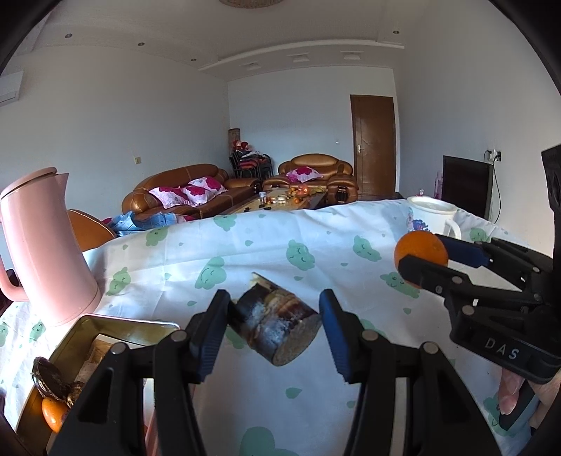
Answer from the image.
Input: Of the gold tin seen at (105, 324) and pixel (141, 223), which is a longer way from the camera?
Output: Pixel (141, 223), I'd say.
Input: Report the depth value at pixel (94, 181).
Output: Approximately 1.70 metres.
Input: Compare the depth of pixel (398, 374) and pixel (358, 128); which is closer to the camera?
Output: Pixel (398, 374) is closest.
